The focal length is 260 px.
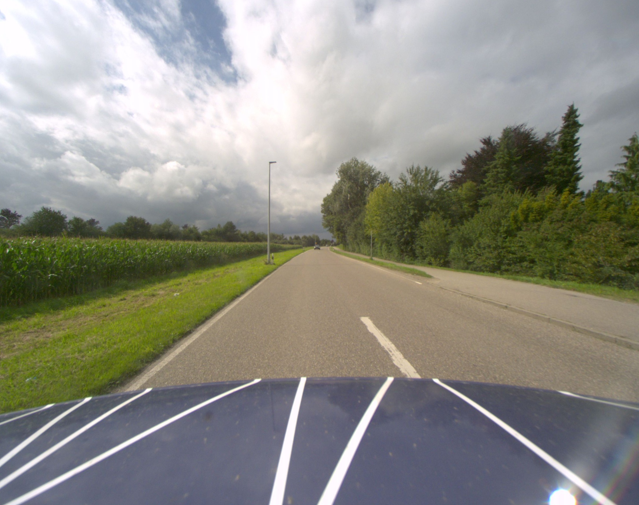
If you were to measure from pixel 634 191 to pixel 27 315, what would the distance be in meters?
31.2

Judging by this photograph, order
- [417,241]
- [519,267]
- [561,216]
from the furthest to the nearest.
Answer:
1. [417,241]
2. [519,267]
3. [561,216]

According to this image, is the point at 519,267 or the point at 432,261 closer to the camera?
the point at 519,267

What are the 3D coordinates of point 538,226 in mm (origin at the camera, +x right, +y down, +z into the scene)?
(11703, -1421, 14595)

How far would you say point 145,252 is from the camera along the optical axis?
13.0m

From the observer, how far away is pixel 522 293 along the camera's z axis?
26.8 ft

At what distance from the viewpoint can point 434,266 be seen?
2197cm

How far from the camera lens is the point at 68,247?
372 inches

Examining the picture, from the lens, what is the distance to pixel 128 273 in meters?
11.6

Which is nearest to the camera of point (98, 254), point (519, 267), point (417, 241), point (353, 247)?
point (98, 254)

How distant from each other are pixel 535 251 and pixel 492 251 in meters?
3.67

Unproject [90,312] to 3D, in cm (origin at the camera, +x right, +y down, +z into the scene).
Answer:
(-649, 170, 692)

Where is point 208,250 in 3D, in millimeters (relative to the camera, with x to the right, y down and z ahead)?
(-9391, -203, 21157)

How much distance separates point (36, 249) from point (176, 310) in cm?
566

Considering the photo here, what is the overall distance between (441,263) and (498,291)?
579 inches

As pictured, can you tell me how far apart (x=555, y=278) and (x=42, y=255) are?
20.2 meters

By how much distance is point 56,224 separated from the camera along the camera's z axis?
6512 centimetres

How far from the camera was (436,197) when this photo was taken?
79.8 feet

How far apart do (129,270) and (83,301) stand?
412cm

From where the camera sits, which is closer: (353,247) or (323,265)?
(323,265)

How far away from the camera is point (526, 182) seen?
87.7ft

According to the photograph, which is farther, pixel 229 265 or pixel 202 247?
pixel 229 265

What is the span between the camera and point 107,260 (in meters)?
10.2
